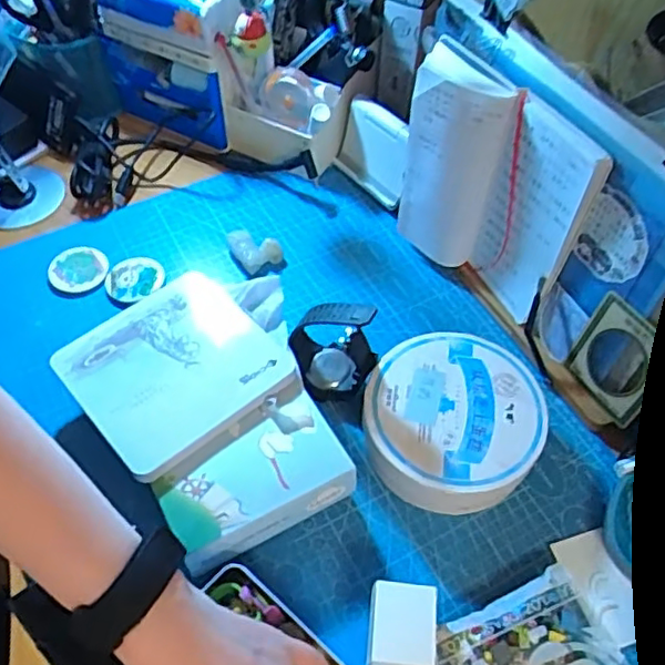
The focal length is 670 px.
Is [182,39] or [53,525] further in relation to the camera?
[182,39]

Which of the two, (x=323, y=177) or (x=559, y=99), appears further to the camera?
(x=323, y=177)

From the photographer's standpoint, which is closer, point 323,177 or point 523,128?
point 523,128

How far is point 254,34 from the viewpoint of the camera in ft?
2.00

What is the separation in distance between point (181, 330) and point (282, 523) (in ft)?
0.61

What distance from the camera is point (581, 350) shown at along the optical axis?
586 millimetres

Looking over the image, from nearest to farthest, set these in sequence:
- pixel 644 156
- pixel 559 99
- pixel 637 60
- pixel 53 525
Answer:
pixel 53 525 → pixel 644 156 → pixel 559 99 → pixel 637 60

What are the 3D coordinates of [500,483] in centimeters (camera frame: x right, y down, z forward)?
(12.5, 11.2, 49.8)

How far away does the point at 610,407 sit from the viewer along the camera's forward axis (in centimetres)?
57.6

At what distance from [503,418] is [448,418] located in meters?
0.05

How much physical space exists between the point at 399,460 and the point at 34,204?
1.684 feet

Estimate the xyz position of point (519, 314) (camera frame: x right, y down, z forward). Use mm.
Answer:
(176, -17, 632)

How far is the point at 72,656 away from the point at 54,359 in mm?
273

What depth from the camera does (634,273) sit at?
1.657 feet

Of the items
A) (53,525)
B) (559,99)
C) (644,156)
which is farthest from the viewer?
(559,99)

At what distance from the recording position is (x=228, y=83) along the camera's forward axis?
0.74 metres

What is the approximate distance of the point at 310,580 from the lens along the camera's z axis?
49.9 centimetres

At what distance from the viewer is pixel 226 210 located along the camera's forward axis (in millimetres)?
747

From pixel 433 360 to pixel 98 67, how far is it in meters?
0.53

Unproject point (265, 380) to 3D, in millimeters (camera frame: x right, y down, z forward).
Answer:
(-53, 38, 533)

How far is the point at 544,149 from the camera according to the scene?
52.5 cm

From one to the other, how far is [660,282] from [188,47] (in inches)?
20.79

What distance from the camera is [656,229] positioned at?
1.565 ft
